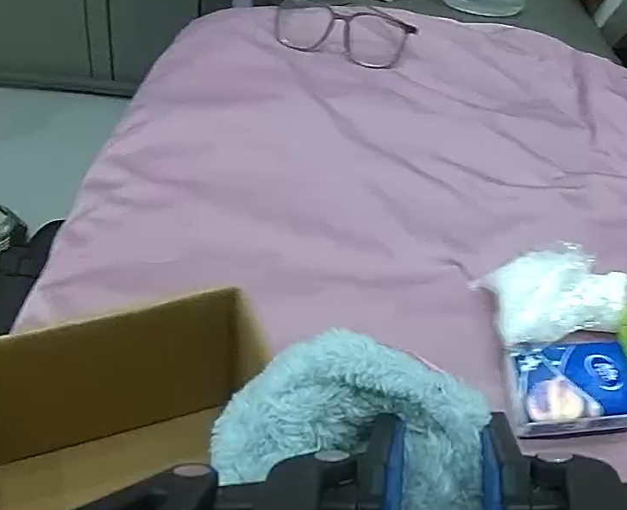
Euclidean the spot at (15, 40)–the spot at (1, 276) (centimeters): 68.6
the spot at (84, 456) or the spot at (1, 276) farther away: spot at (1, 276)
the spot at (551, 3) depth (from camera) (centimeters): 82.6
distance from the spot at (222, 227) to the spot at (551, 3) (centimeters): 65.2
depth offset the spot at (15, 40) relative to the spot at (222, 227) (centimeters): 89.9
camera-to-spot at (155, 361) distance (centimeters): 28.8
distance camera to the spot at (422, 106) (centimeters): 53.6
